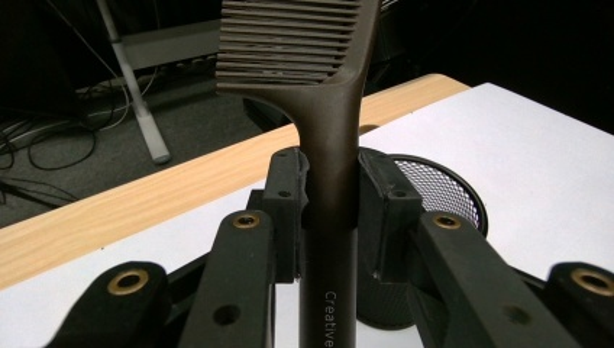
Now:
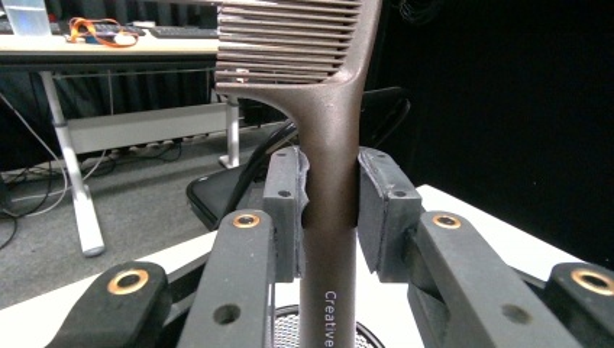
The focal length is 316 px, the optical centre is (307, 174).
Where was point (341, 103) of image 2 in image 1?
moved
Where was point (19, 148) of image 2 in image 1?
[82, 67]
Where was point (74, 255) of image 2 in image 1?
[146, 163]
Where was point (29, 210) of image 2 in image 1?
[101, 125]
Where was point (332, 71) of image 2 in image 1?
moved
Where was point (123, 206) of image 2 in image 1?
[180, 120]
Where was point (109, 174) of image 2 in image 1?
[161, 91]
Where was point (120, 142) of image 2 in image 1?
[169, 58]
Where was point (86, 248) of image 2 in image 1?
[154, 157]
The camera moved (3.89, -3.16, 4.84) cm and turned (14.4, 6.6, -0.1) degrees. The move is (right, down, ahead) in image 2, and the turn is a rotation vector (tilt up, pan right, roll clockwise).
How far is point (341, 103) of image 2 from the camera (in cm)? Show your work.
Match in image 1: it moved, so can't triangulate
Depth ≈ 9.8 cm
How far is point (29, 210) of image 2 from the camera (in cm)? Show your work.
Match in image 1: (101, 125)
Lens distortion: small
Without the rotation = (101, 125) rotated by (-14.4, -6.6, 0.1) degrees = (47, 204)
Parallax in x = 47 - 29 = 18 px
Pixels from centre = 47 - 307 = -260 px
Depth = (focal length · move right - pixels from centre · move ahead) / parallax = (316 · 3.89 - (-260) · 4.84) / 18 = (1229.24 - (-1258.4)) / 18 = 2487.64 / 18 = 138.2 cm
